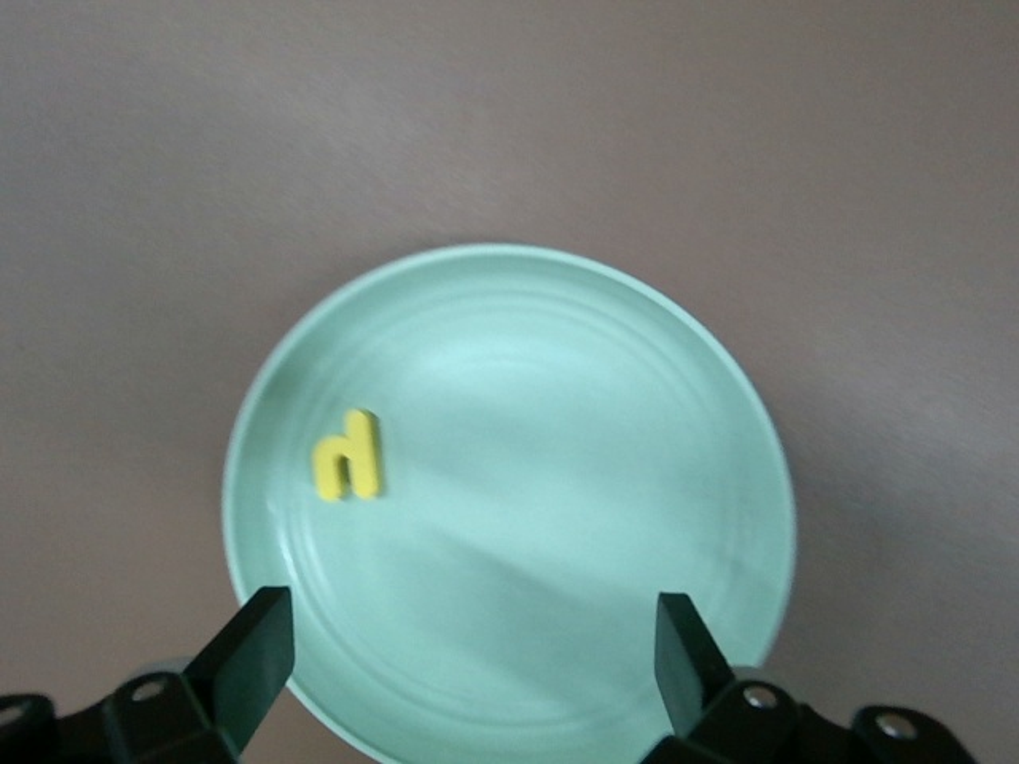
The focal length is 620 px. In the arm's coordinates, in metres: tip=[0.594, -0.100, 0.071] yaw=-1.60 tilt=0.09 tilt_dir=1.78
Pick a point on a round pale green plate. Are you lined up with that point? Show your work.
Round pale green plate: at (702, 478)
Spot straight below the gripper: (503, 530)
Offset right in the image ≈ 0.073 m
Offset up in the image ≈ 0.021 m
Image right, in the arm's axes = (cos(yaw), sin(yaw)) = (cos(-1.60), sin(-1.60)) = (-0.029, -1.000)
Image up, in the arm's axes = (-sin(yaw), cos(yaw)) = (1.000, -0.029)
Move = offset right × image right + offset up × image up = 0.073 × (-0.029, -1.000) + 0.021 × (1.000, -0.029) = (0.019, -0.074) m
Target = tip + move = (0.594, -0.100) + (0.019, -0.074) = (0.613, -0.174) m
Distance to move = √(0.019² + (-0.074)²) = 0.076 m
Lined up (within 0.02 m)? 0.076 ≥ 0.02, so no
